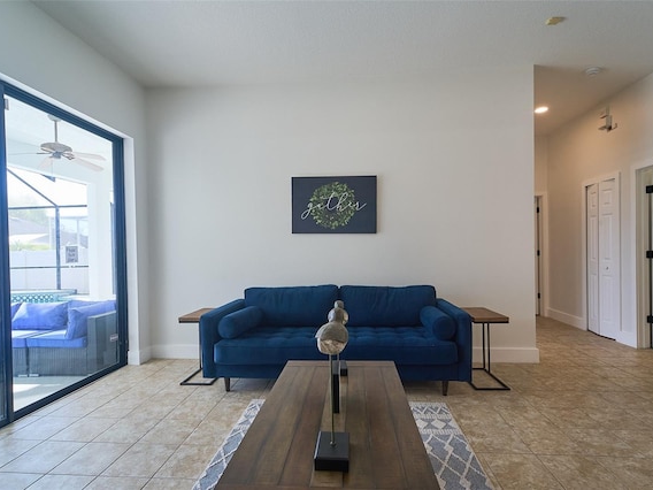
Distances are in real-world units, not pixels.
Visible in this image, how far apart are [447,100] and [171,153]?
121 inches

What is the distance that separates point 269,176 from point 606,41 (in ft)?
11.1

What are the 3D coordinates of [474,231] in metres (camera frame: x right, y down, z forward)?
(1.56, -0.14, 3.37)

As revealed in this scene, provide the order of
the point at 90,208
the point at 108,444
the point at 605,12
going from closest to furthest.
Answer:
the point at 108,444 < the point at 605,12 < the point at 90,208

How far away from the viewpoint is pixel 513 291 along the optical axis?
3324 mm

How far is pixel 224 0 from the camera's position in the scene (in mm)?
2428

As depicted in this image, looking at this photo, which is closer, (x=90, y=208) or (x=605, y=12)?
(x=605, y=12)

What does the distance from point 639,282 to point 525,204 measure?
1.83 meters

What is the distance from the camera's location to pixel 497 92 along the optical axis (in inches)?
131

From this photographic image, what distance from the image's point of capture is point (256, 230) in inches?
143

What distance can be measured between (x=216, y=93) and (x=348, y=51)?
1.58 metres

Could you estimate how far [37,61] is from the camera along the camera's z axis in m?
2.52

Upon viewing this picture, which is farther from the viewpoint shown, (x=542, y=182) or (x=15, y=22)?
(x=542, y=182)

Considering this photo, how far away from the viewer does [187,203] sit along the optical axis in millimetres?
3702

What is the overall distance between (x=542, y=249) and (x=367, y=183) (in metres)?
3.89

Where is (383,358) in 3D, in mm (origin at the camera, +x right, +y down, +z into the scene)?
(459, 903, 2591)

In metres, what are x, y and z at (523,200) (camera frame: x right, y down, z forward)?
(2.04, -0.46, 3.30)

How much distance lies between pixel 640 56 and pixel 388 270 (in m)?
3.24

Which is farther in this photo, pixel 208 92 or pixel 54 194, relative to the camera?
pixel 208 92

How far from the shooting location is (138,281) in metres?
3.57

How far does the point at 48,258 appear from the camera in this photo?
9.08 ft

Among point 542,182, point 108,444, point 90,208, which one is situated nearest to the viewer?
point 108,444

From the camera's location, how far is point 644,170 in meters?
3.60
